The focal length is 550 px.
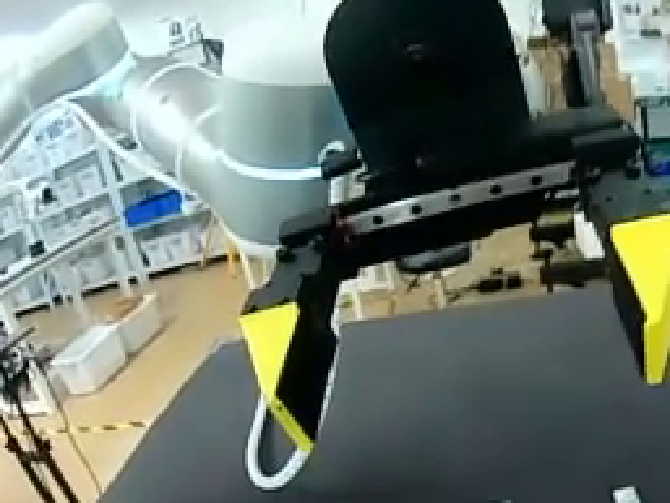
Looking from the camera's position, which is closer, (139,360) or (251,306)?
(251,306)

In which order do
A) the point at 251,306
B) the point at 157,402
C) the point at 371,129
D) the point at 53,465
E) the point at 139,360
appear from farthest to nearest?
the point at 139,360
the point at 157,402
the point at 53,465
the point at 371,129
the point at 251,306

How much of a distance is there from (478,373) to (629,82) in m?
3.475

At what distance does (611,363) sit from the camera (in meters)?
0.439

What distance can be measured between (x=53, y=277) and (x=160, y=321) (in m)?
2.500

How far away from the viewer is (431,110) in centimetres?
19.9

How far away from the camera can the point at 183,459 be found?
0.489 meters

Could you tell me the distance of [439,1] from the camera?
0.590ft

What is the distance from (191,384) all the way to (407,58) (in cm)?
54.2

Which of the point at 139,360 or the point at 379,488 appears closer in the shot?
the point at 379,488

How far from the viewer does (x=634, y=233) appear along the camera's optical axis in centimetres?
12.8

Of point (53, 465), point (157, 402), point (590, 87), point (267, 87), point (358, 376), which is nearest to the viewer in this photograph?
point (267, 87)

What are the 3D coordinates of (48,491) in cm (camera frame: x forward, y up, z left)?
(141.7, -65.3, 93.2)

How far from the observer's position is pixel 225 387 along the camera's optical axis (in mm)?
608

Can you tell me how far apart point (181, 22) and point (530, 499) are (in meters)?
4.934

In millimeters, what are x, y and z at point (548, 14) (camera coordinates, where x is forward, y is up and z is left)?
(2158, 1090, -858)

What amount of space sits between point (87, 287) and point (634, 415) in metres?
5.295

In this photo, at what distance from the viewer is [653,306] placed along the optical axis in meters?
0.109

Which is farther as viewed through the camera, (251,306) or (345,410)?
(345,410)

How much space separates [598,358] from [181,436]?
1.381ft

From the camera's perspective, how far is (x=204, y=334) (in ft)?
10.063

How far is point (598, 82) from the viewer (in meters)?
2.121

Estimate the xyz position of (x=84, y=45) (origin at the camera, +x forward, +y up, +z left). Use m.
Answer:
(0.553, 0.238, 0.297)
